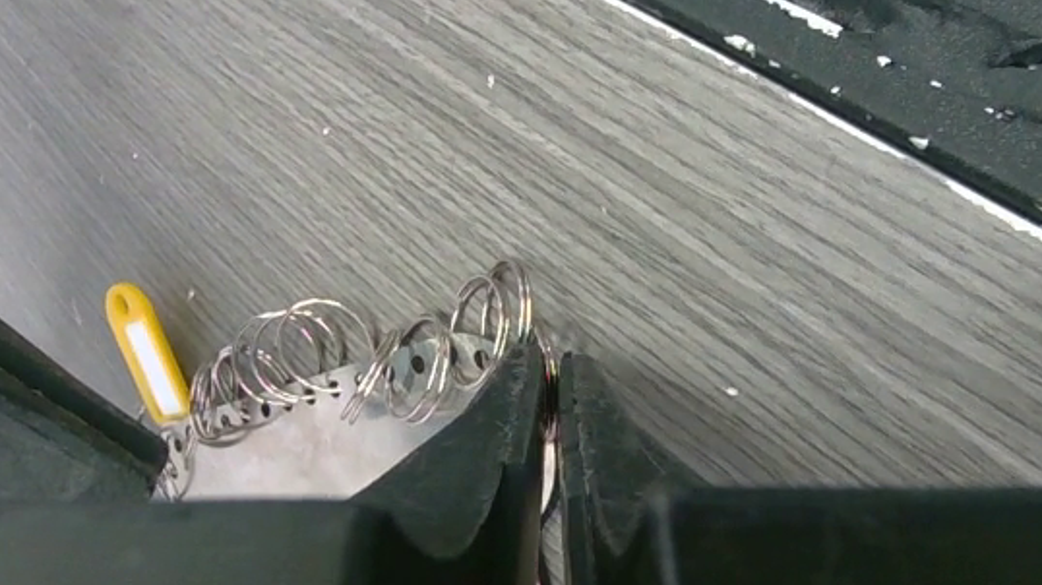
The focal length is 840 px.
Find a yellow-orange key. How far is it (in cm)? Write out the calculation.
Pixel: (152, 365)
Edges: (117, 283), (176, 420)
Size in the image = sqrt((176 - 117)**2 + (420 - 283)**2) = 149 px
Actual size ~ 4.4 cm
Distance = focal length * actual size / size in the image = 840 * 4.4 / 149 = 24.8 cm
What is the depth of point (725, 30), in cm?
13.5
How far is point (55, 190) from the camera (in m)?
0.29
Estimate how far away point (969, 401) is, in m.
0.12
